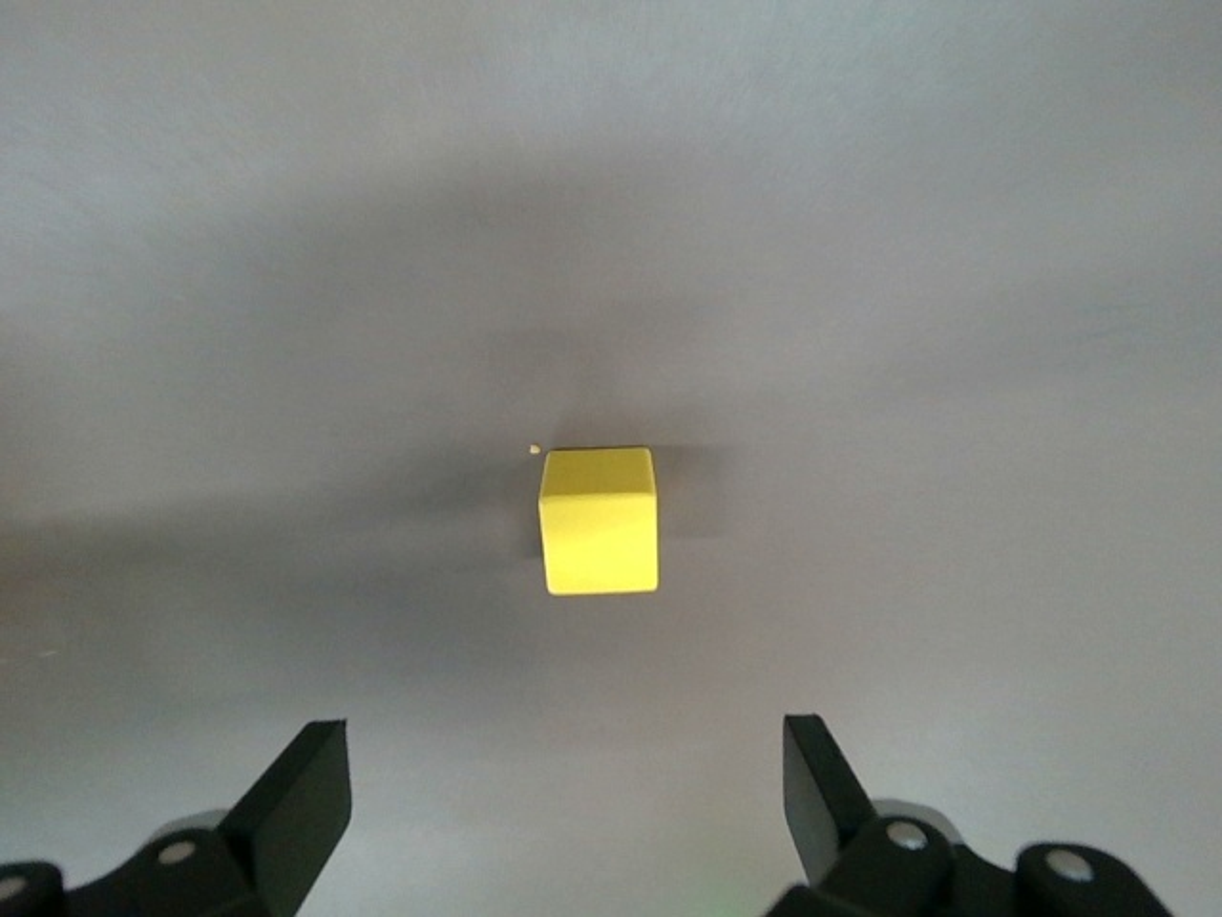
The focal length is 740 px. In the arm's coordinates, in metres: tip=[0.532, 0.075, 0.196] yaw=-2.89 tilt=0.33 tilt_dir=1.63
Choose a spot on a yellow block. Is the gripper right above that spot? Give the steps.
Yellow block: pixel (598, 520)
Spot straight below the gripper: (613, 411)
Offset right in the picture ~ -0.003 m
Offset up in the picture ~ -0.029 m
Picture right, in the arm's axes = (cos(yaw), sin(yaw)) = (cos(-2.89), sin(-2.89)) = (-0.969, -0.249)
Picture up, in the arm's axes = (-sin(yaw), cos(yaw)) = (0.249, -0.969)
Move = offset right * picture right + offset up * picture up = -0.003 * (-0.969, -0.249) + (-0.029) * (0.249, -0.969) = (-0.004, 0.029) m
Goal = tip + move = (0.532, 0.075) + (-0.004, 0.029) = (0.528, 0.104) m
Distance to move = sqrt((-0.004)**2 + 0.029**2) = 0.029 m
Lined up (within 0.02 m)? 0.029 >= 0.02, so no
